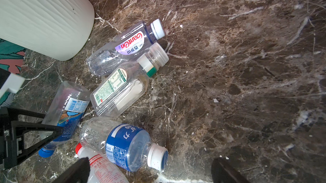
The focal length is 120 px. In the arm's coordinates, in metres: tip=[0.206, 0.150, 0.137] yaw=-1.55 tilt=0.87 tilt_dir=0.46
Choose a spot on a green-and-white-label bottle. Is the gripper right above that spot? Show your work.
Green-and-white-label bottle: pixel (120, 91)
Spot straight below the gripper: (184, 148)
Offset right in the picture ≈ -0.088 m
Offset up in the picture ≈ 0.089 m
Picture right, in the arm's axes = (cos(yaw), sin(yaw)) = (cos(-1.55), sin(-1.55)) = (0.021, -1.000)
Picture up, in the arm's axes = (-sin(yaw), cos(yaw)) = (1.000, 0.021)
Move = offset right * picture right + offset up * picture up = -0.088 * (0.021, -1.000) + 0.089 * (1.000, 0.021) = (0.087, 0.090) m
Goal = tip + move = (0.206, 0.150) + (0.087, 0.090) = (0.293, 0.240) m
Length of the move = sqrt(0.087^2 + 0.090^2) = 0.125 m
Lined up (within 0.02 m)? 0.125 >= 0.02, so no
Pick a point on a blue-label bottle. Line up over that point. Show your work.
Blue-label bottle: pixel (125, 146)
Spot straight below the gripper: (184, 148)
Offset right in the picture ≈ -0.070 m
Offset up in the picture ≈ 0.005 m
Picture right, in the arm's axes = (cos(yaw), sin(yaw)) = (cos(-1.55), sin(-1.55)) = (0.021, -1.000)
Picture up, in the arm's axes = (-sin(yaw), cos(yaw)) = (1.000, 0.021)
Move = offset right * picture right + offset up * picture up = -0.070 * (0.021, -1.000) + 0.005 * (1.000, 0.021) = (0.004, 0.070) m
Goal = tip + move = (0.206, 0.150) + (0.004, 0.070) = (0.210, 0.220) m
Length of the move = sqrt(0.004^2 + 0.070^2) = 0.070 m
Lined up before moving (within 0.02 m)? 0.070 >= 0.02, so no
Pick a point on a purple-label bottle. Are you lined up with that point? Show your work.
Purple-label bottle: pixel (128, 44)
Spot straight below the gripper: (184, 148)
Offset right in the picture ≈ -0.079 m
Offset up in the picture ≈ 0.177 m
Picture right, in the arm's axes = (cos(yaw), sin(yaw)) = (cos(-1.55), sin(-1.55)) = (0.021, -1.000)
Picture up, in the arm's axes = (-sin(yaw), cos(yaw)) = (1.000, 0.021)
Move = offset right * picture right + offset up * picture up = -0.079 * (0.021, -1.000) + 0.177 * (1.000, 0.021) = (0.175, 0.083) m
Goal = tip + move = (0.206, 0.150) + (0.175, 0.083) = (0.381, 0.233) m
Length of the move = sqrt(0.175^2 + 0.083^2) = 0.194 m
Lined up (within 0.02 m)? 0.194 >= 0.02, so no
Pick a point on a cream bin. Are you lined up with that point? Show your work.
Cream bin: pixel (32, 18)
Spot straight below the gripper: (184, 148)
Offset right in the picture ≈ -0.284 m
Offset up in the picture ≈ 0.258 m
Picture right, in the arm's axes = (cos(yaw), sin(yaw)) = (cos(-1.55), sin(-1.55)) = (0.021, -1.000)
Picture up, in the arm's axes = (-sin(yaw), cos(yaw)) = (1.000, 0.021)
Move = offset right * picture right + offset up * picture up = -0.284 * (0.021, -1.000) + 0.258 * (1.000, 0.021) = (0.252, 0.289) m
Goal = tip + move = (0.206, 0.150) + (0.252, 0.289) = (0.458, 0.439) m
Length of the move = sqrt(0.252^2 + 0.289^2) = 0.383 m
Lined up (within 0.02 m)? 0.383 >= 0.02, so no
